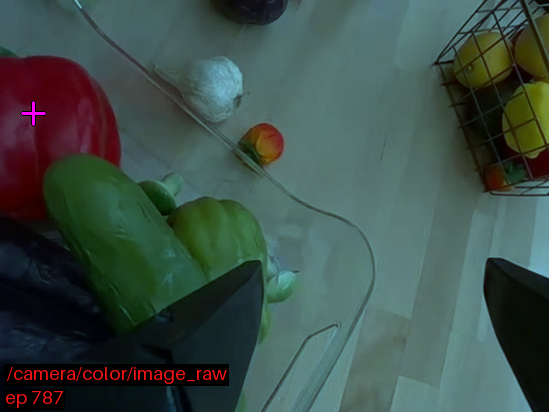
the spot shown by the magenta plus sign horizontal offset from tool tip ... left 6.3 inches
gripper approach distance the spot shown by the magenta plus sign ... 4.0 inches
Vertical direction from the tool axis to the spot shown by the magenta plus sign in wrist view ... up
